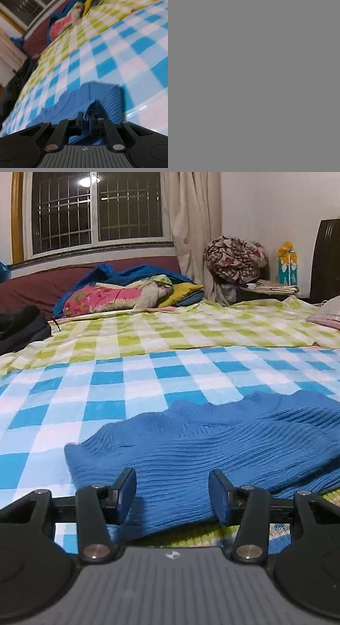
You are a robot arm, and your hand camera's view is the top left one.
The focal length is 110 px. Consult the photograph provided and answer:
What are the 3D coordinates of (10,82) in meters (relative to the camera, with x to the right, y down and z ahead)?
(-0.633, -0.017, 0.824)

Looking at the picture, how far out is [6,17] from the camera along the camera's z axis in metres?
1.653

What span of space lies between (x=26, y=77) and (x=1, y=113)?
389 millimetres

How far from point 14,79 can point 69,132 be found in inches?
39.22

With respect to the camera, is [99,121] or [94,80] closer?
[99,121]

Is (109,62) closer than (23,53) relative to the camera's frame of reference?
Yes

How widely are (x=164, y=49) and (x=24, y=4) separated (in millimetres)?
2593

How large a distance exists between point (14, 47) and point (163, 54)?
246.5cm

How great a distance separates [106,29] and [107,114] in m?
0.393

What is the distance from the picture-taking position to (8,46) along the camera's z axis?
1.853m

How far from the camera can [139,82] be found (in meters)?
0.183

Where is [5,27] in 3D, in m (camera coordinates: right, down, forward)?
(-1.670, -1.222, 1.765)

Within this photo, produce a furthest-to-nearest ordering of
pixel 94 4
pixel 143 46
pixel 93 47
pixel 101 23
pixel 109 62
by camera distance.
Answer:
1. pixel 94 4
2. pixel 101 23
3. pixel 93 47
4. pixel 109 62
5. pixel 143 46

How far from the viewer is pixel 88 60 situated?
13.94 inches

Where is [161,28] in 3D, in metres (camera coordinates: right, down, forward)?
(0.200, -0.148, 0.218)

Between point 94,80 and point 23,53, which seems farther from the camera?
point 23,53

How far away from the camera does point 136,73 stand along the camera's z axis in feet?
0.651

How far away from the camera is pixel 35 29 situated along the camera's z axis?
1.823 meters

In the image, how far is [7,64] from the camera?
210.1 centimetres

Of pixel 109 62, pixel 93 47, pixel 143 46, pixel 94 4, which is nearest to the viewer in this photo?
pixel 143 46

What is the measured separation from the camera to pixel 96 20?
0.578 m

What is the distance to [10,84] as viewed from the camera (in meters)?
0.803

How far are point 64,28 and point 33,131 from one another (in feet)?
5.229
